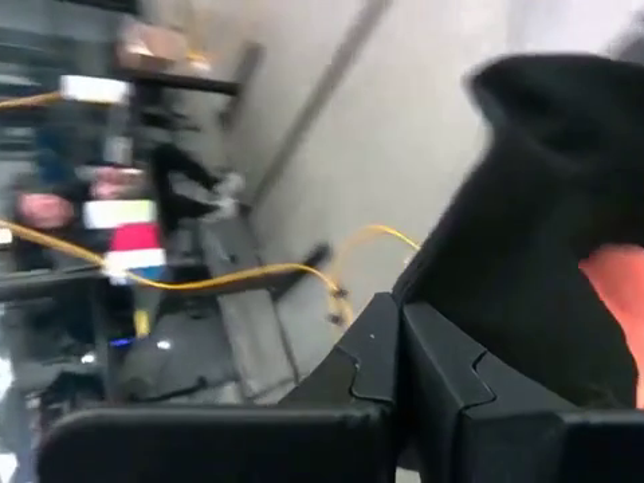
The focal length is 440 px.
Q: Could you tell me how far apart pixel x=326, y=234 and pixel x=234, y=248 really are (m)? Leave out the unit.
A: 1.07
Q: closest to cam between pixel x=260, y=118 and pixel x=435, y=430?
A: pixel x=435, y=430
Q: What's the range from the camera to pixel x=234, y=248 (m)? Leave out the unit.
A: 2.99
